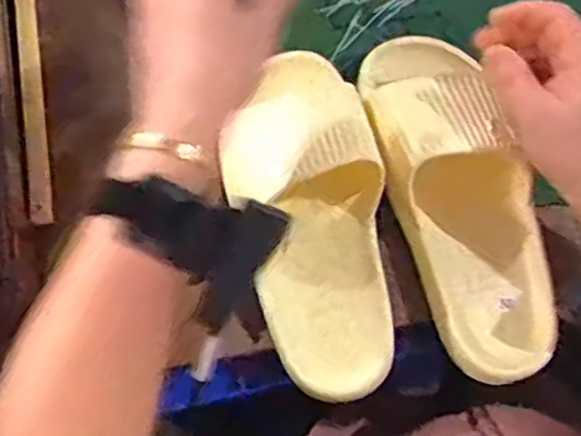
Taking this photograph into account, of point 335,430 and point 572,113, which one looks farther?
point 335,430

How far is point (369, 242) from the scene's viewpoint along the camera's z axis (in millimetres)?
526

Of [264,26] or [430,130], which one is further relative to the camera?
[430,130]

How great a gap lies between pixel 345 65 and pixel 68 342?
33.0 centimetres

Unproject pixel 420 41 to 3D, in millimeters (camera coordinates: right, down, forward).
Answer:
(97, -131, 562)

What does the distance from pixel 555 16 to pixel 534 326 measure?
203mm

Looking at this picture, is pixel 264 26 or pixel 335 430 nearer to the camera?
pixel 264 26

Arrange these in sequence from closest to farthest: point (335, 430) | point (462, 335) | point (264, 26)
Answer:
point (264, 26) → point (462, 335) → point (335, 430)

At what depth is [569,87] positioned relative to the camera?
46.1 centimetres

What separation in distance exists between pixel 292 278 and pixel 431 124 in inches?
5.46

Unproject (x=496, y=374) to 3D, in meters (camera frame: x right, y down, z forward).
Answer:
(0.136, 0.103, 0.501)

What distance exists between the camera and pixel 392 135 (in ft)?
1.709

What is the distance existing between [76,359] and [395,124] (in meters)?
0.277

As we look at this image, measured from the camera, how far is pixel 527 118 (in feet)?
1.525

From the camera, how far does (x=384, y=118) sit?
53.1 centimetres

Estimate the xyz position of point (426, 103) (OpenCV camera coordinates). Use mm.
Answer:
(93, -78, 515)

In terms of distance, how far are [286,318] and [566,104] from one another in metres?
0.222

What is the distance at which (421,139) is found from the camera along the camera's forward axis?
1.624 feet

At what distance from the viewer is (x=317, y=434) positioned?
620 millimetres

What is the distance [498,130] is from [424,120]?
0.162 feet

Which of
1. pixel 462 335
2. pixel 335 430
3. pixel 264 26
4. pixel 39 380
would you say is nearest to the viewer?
pixel 39 380

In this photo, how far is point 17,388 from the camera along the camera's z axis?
0.339 meters

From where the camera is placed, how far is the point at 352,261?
522 mm
